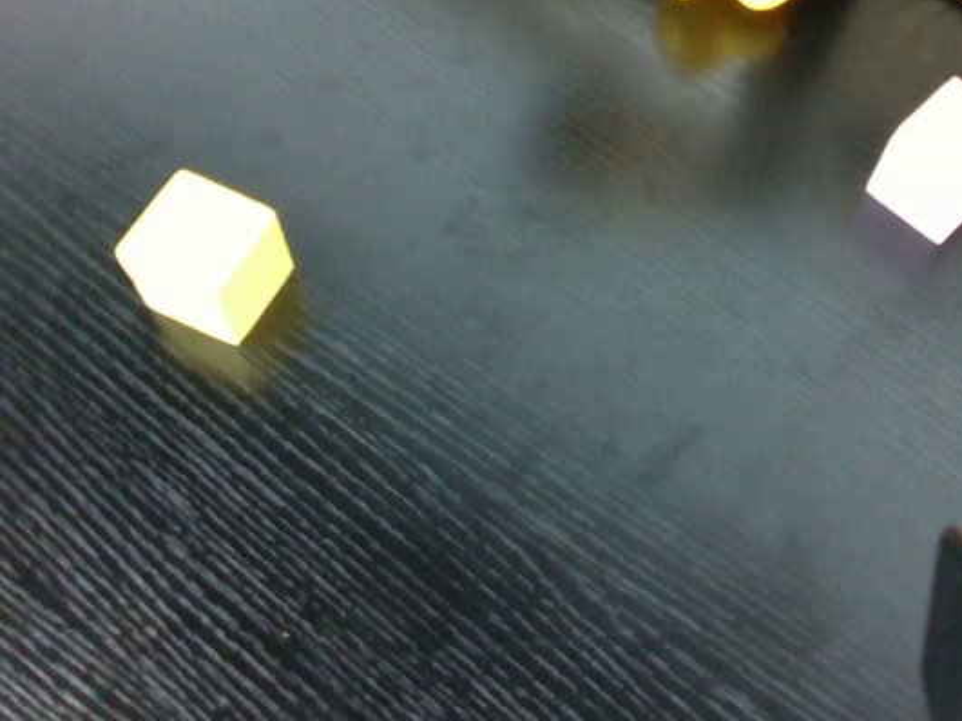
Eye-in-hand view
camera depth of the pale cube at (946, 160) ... 37.6 cm
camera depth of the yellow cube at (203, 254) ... 33.8 cm
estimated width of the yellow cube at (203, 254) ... 4.9 cm
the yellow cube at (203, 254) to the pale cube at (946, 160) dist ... 24.6 cm
